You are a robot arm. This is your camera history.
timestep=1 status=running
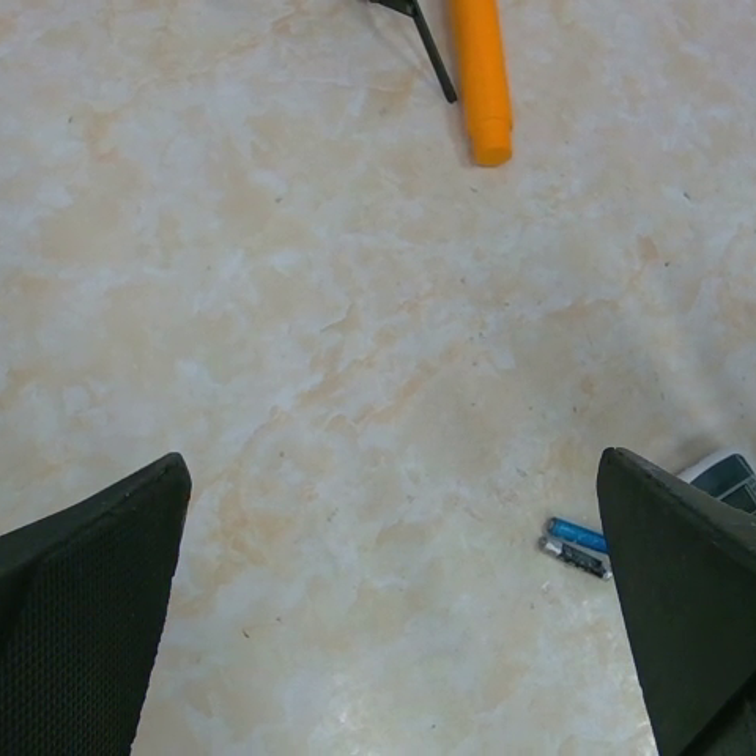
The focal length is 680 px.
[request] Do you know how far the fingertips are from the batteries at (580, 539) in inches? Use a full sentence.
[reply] Measured from the fingertips, the batteries at (580, 539) are 10.7 inches away.
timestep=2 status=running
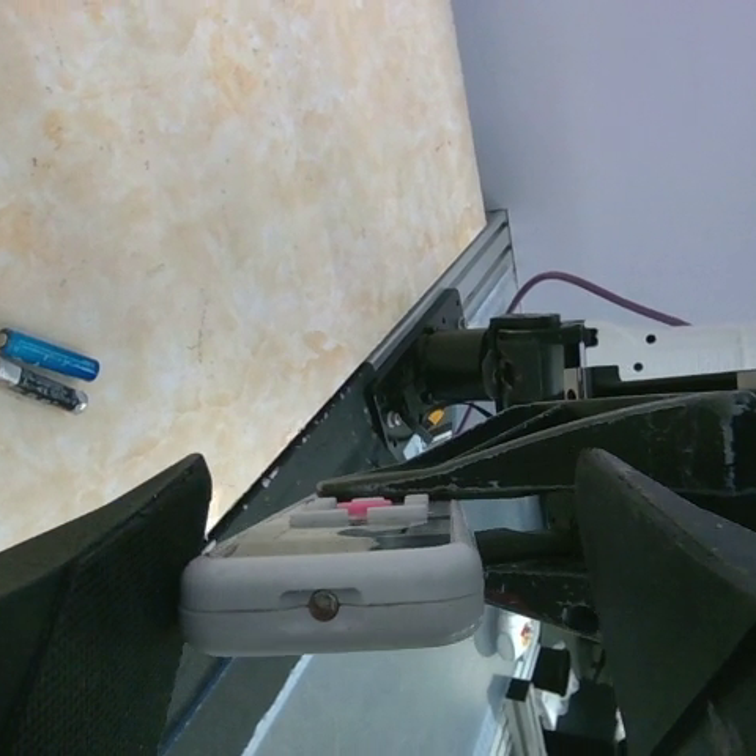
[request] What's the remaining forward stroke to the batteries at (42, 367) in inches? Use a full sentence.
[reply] For the fingertips to be even with the batteries at (42, 367), the arm must advance 3.7 inches.
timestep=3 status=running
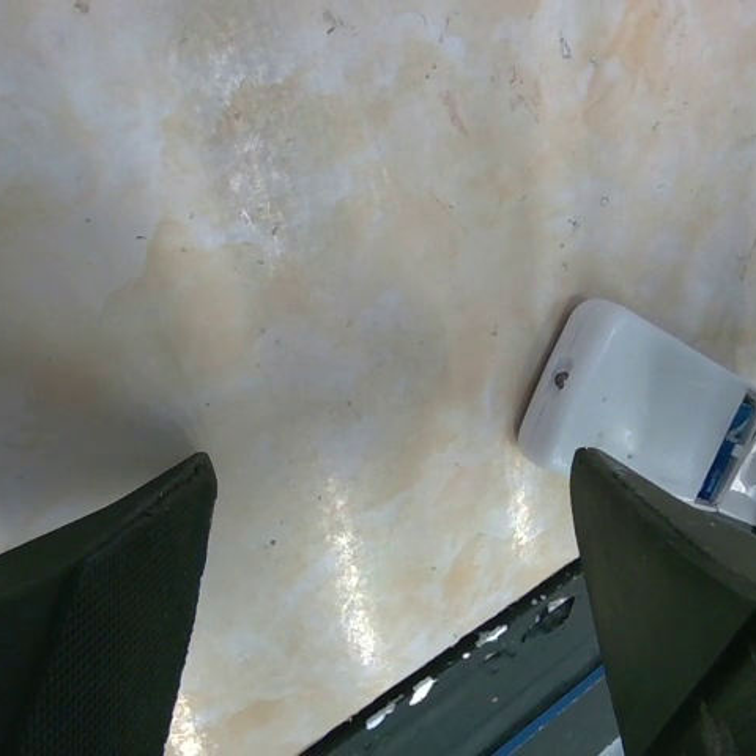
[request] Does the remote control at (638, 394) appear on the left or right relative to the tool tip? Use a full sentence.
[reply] The lateral correction needed for the remote control at (638, 394) is to the right.
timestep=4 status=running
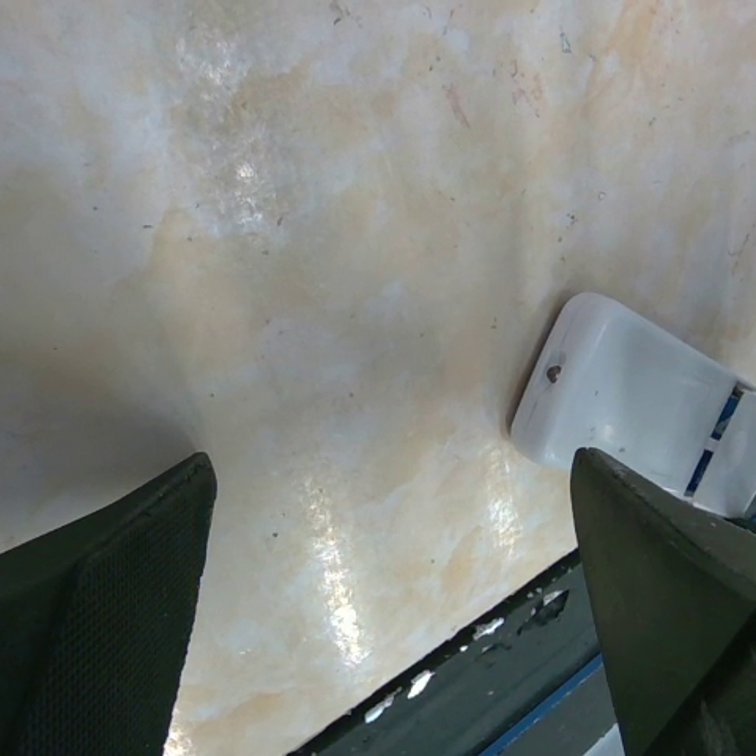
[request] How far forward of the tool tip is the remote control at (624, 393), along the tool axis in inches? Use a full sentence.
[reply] The forward offset of the remote control at (624, 393) from the gripper's fingertips along the gripper's pointing direction is 2.2 inches.
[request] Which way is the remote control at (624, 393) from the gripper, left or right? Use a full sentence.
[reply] The side of the gripper that the remote control at (624, 393) is on is the right.
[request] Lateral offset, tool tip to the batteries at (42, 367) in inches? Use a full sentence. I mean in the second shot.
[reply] The left-right offset of the batteries at (42, 367) with respect to the end effector is 5.6 inches left.
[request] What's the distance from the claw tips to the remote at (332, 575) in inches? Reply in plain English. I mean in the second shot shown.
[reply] Straight-line range from the fingertips to the remote at (332, 575): 1.5 inches.
